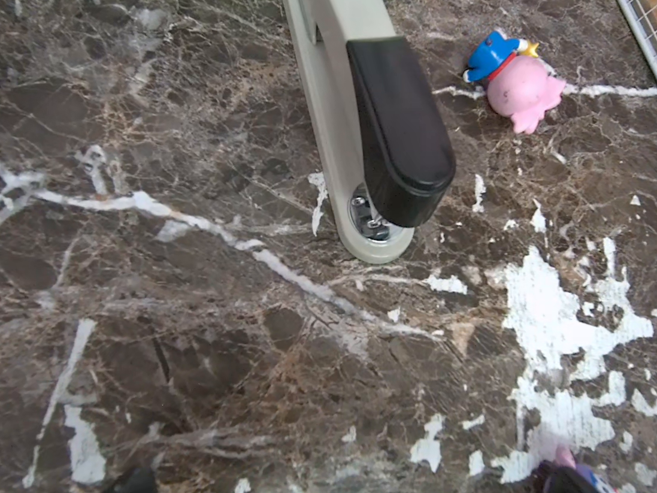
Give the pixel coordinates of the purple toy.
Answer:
[596, 484]

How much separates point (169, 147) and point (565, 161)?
0.689 feet

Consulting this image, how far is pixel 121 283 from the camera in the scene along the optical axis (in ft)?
0.538

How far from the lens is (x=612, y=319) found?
0.675ft

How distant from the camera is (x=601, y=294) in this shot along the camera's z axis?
0.683 feet

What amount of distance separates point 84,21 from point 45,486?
0.581 ft

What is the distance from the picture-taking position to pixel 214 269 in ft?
0.564

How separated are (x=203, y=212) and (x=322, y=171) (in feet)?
0.185

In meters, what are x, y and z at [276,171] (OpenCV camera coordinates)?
(-0.023, -0.032, 0.188)

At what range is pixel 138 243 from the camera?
0.169 m

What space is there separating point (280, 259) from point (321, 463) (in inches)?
3.20

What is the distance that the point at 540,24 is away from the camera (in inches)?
9.74

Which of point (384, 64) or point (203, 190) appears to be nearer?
point (384, 64)

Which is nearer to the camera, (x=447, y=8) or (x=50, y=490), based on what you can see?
(x=50, y=490)

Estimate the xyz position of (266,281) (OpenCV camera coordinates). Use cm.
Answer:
(-2.6, 1.4, 17.5)

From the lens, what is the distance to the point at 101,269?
16.4cm

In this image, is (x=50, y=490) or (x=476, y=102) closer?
(x=50, y=490)

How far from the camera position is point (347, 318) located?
0.178m
